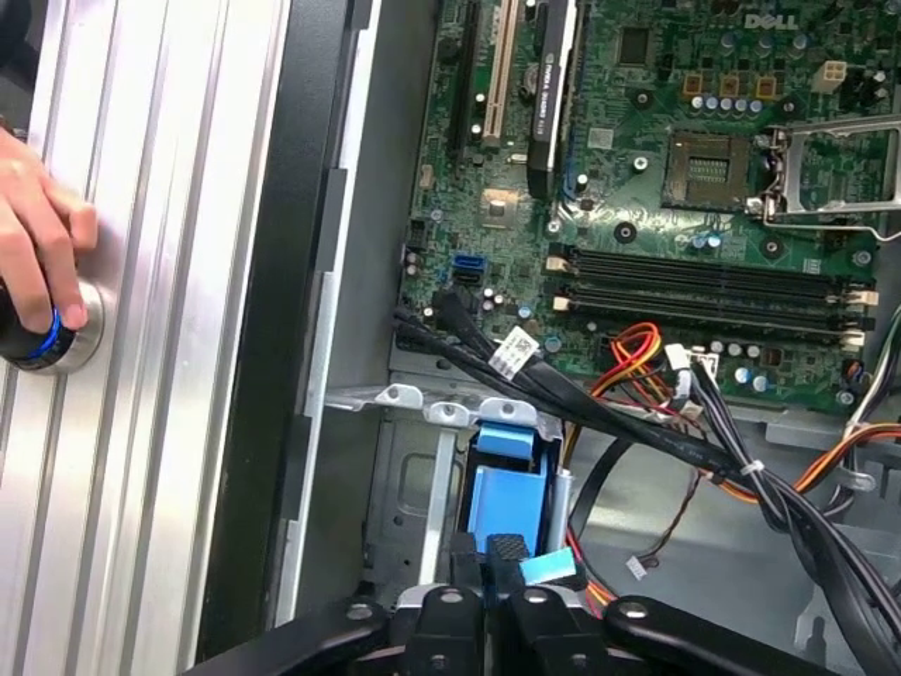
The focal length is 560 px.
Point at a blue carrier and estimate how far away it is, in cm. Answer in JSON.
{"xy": [506, 486], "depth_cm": 17.0}
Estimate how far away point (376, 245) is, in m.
0.267
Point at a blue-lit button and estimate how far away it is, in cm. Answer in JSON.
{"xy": [52, 333], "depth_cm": 34.9}
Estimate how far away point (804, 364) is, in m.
0.285
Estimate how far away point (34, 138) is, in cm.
38.8
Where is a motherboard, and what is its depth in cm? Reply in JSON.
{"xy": [676, 183], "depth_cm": 29.9}
